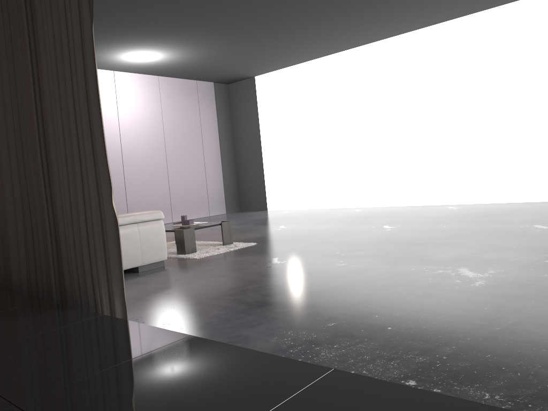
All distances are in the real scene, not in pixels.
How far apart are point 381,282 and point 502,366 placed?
138cm

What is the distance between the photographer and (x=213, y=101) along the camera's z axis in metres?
10.7

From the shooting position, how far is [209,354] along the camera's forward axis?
1.26 metres

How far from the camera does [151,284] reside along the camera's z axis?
3.69 m

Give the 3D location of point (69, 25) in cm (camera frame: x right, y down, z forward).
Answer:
(-90, -69, 210)

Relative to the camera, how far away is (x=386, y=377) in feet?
5.55

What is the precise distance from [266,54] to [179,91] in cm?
228

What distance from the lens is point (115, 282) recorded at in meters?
1.98

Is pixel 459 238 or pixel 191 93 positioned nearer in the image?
pixel 459 238

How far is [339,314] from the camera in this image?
2.47m

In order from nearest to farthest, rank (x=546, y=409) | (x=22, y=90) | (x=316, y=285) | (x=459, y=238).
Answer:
(x=546, y=409), (x=22, y=90), (x=316, y=285), (x=459, y=238)

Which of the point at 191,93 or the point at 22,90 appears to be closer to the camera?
the point at 22,90

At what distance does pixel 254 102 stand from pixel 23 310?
29.5 ft

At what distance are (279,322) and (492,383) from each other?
111cm

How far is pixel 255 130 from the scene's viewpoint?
10.7 meters

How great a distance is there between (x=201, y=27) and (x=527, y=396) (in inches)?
253

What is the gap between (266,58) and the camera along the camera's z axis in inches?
357

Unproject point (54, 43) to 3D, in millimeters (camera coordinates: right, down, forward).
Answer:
(-1000, -635, 2164)

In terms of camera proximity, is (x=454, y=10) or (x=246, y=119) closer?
(x=454, y=10)

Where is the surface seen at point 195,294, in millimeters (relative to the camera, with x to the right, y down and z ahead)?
(-541, 768, 3250)

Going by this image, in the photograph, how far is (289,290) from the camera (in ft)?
10.1

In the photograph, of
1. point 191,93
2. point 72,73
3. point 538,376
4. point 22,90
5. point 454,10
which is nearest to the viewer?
point 538,376

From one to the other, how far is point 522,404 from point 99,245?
1.67 m
